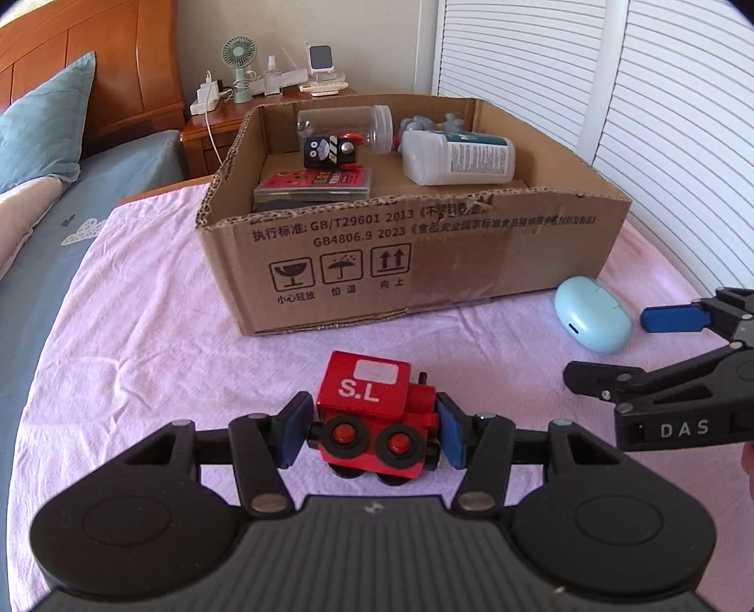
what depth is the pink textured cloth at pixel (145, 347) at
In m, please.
0.184 m
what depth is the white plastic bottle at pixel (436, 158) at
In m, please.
0.245 m
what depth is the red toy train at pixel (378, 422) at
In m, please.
0.127 m
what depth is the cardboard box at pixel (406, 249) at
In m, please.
0.167 m
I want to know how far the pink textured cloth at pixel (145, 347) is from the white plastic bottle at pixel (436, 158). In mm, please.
242 mm
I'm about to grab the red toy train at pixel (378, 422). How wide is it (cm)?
4.6 cm
